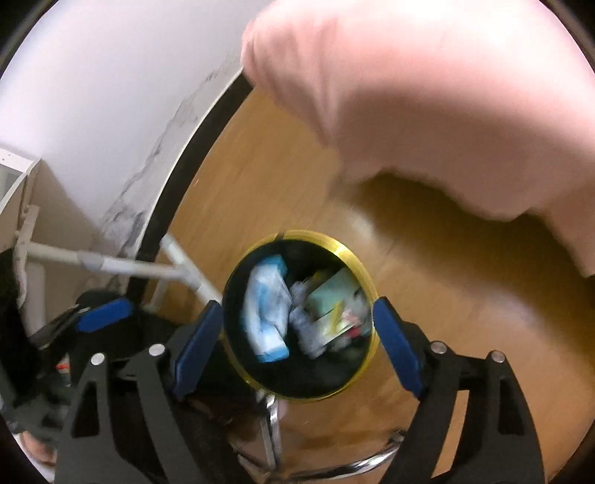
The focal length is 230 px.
Is the spot at (481, 220) more in the foreground than the spot at (144, 226)?
1: No
2: Yes
Answer: 2
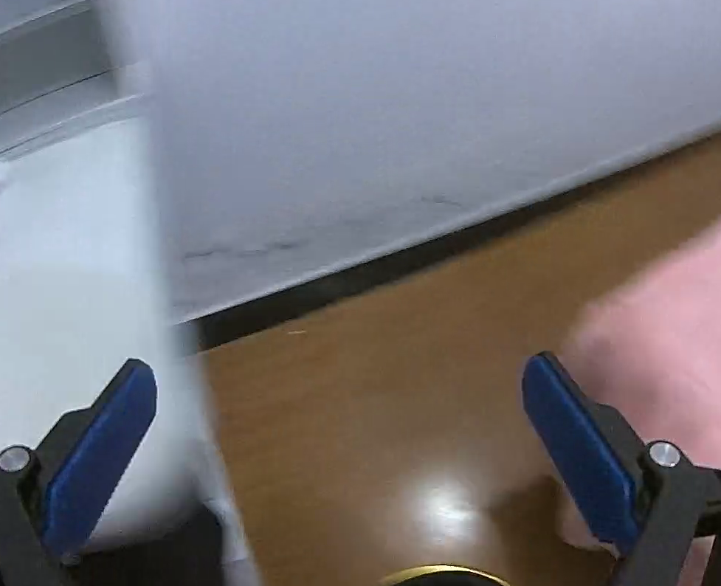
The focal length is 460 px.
Is the spot at (634, 465) more in the foreground than the spot at (455, 76)?
1: Yes
2: No
Answer: 1
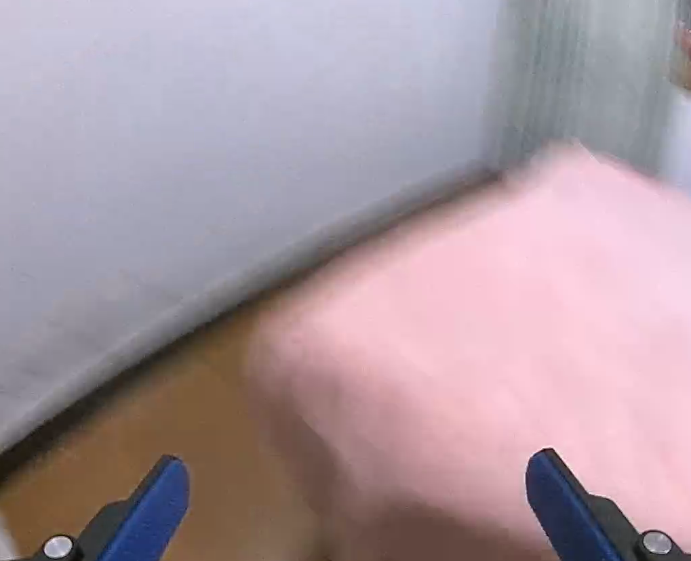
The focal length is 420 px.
Is the spot at (411, 106) more in the foreground than the spot at (220, 367)?
1: No
2: Yes
Answer: 1
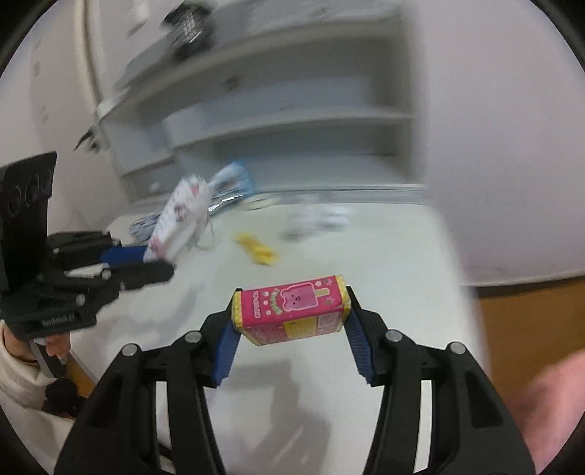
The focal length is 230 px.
Is the spot at (152, 134) more in the foreground than the spot at (428, 410)?
1: Yes
2: No
Answer: 2
